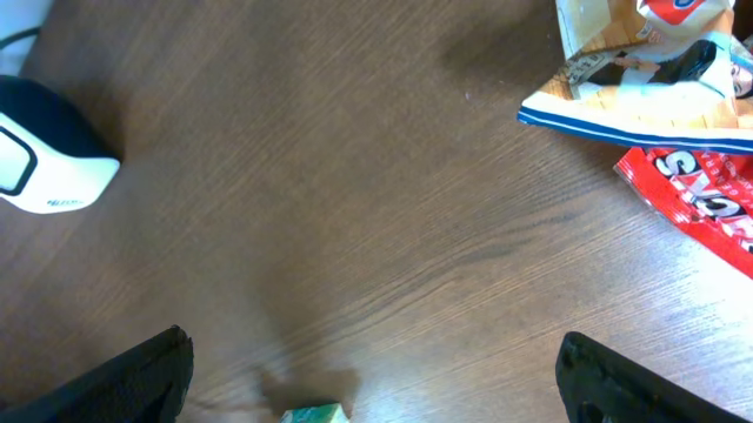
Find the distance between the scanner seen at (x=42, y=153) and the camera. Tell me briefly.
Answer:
32.9 centimetres or so.
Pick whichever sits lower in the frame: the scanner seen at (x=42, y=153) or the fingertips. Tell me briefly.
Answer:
The fingertips are lower in the frame.
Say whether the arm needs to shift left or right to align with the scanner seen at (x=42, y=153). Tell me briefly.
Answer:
Left, no doubt.
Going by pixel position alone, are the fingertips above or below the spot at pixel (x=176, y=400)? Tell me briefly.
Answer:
In the picture, the fingertips are above the spot at pixel (x=176, y=400).
